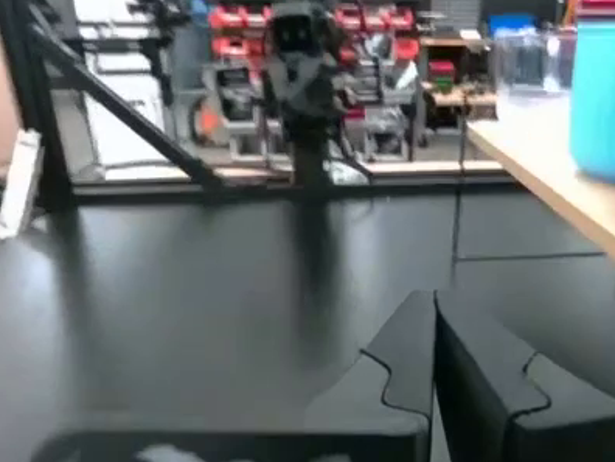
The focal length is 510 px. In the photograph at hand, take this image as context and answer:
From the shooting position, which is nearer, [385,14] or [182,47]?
[385,14]

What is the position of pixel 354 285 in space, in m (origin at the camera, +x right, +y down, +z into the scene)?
(0.048, 0.053, 0.492)

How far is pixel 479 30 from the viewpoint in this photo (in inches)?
151.90

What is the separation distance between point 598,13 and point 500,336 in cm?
478.9

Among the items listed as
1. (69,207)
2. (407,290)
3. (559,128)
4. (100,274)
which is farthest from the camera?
(69,207)

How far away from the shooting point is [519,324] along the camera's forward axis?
1.343 feet

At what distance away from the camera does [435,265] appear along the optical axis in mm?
521

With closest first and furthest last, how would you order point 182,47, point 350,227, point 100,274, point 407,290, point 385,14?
1. point 407,290
2. point 100,274
3. point 350,227
4. point 385,14
5. point 182,47

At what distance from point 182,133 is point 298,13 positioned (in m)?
3.162

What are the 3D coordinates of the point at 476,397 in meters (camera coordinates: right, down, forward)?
(0.026, 0.026, 0.076)

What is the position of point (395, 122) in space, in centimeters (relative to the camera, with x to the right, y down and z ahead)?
(43.7, -53.6, 243.8)

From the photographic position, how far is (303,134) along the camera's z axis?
2.395 ft

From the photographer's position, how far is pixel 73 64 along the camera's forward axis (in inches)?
27.61

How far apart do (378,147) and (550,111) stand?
214.3 cm

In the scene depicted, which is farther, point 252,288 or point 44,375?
point 252,288

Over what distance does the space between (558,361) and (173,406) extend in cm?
27.9

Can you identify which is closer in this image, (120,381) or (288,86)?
(120,381)

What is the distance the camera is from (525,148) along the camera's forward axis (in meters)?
0.361

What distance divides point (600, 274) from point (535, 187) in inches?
9.39

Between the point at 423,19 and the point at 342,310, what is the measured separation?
2111 millimetres

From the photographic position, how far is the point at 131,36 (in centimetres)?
338.3

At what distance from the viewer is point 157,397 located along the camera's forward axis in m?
0.366

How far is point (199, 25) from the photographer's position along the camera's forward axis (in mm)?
3436
